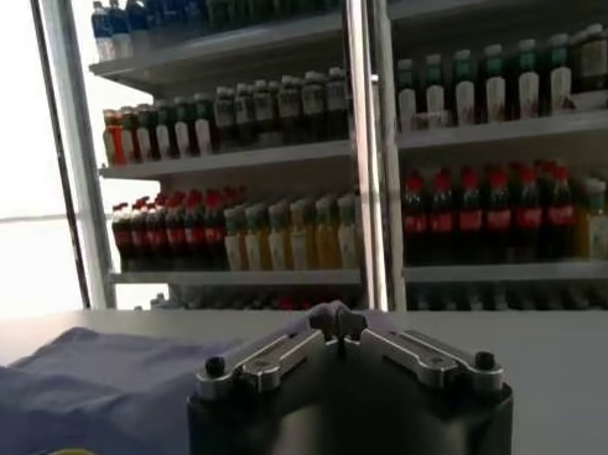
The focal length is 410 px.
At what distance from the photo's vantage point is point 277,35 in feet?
3.83

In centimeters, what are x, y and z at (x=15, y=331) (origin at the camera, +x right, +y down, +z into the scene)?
(-49.3, 17.9, 72.4)

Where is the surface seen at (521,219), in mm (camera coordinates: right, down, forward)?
(545, -20, 996)

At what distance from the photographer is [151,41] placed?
135.7cm

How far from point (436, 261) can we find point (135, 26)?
3.926 feet

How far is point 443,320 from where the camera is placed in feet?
1.83

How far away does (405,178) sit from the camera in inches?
51.24

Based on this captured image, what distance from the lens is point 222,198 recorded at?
4.378 feet

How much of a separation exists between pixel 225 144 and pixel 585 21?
1.13 meters

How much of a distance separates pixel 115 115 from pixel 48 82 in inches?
7.88

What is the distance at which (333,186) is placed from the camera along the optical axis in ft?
4.86

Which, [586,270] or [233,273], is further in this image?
[233,273]

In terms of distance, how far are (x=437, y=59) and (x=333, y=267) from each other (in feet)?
2.05

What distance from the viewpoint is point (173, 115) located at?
1.33 m

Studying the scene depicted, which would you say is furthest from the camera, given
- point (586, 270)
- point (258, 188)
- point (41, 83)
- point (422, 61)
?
point (41, 83)

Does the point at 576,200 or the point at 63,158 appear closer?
the point at 576,200

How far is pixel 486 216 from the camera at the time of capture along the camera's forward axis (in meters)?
1.04
